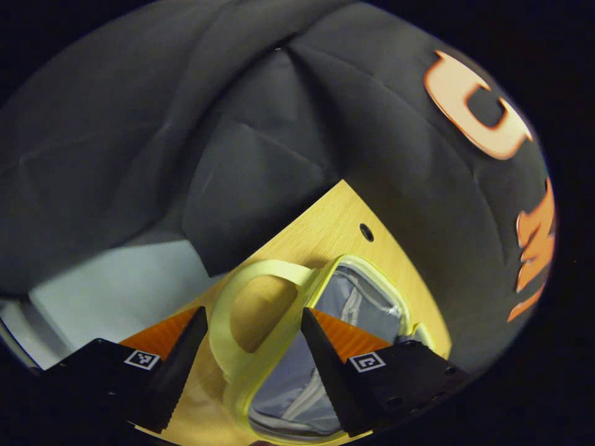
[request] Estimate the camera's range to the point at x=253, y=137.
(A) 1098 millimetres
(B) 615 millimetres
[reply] (B) 615 millimetres
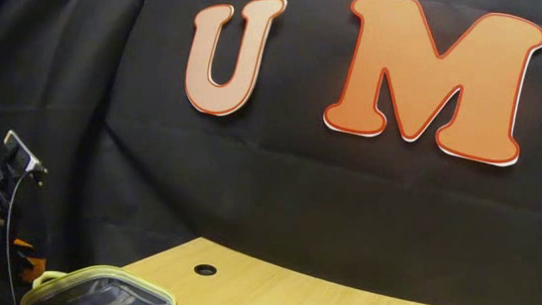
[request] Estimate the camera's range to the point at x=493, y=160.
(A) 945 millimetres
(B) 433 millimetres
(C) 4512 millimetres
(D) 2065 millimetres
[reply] (B) 433 millimetres
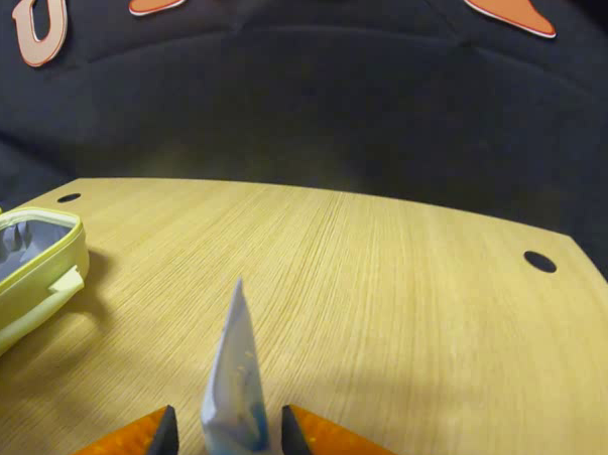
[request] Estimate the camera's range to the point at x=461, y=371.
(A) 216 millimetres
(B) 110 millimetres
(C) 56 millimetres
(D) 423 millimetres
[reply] (A) 216 millimetres
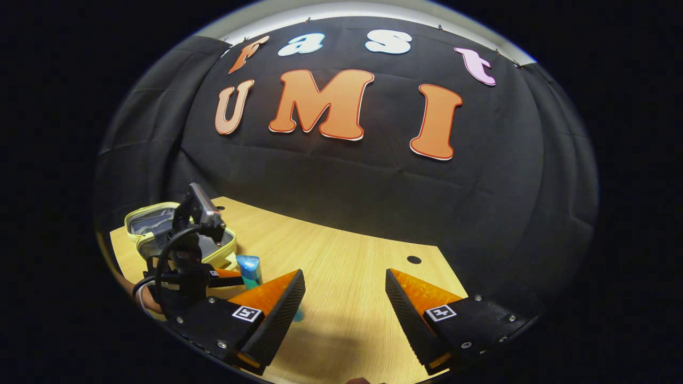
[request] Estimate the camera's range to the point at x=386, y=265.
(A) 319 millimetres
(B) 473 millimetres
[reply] (B) 473 millimetres
